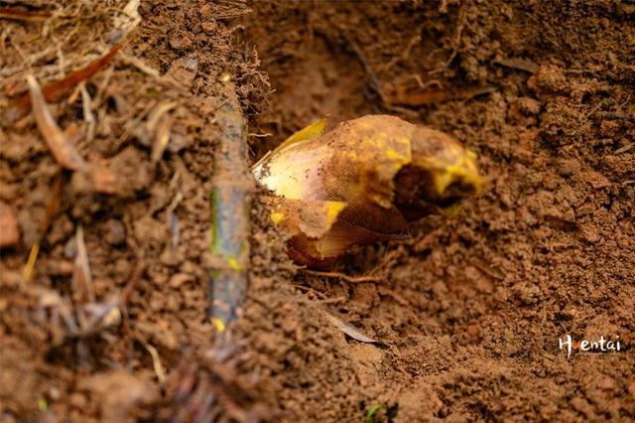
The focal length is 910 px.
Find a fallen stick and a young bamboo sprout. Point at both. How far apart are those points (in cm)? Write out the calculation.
Fallen stick: at (230, 213), depth ≈ 56.4 cm
Young bamboo sprout: at (361, 183), depth ≈ 61.0 cm
Gap across the image ≈ 8.6 cm
Depth gap = 61.0 - 56.4 = 4.6 cm
Straight-line distance = √(gap across the image² + depth gap²) = √(8.6² + 4.6²) = 9.8 cm
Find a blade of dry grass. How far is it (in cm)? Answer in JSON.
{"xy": [53, 131], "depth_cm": 52.8}
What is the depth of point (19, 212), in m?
0.52
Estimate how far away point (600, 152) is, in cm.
69.8
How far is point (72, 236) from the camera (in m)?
0.53
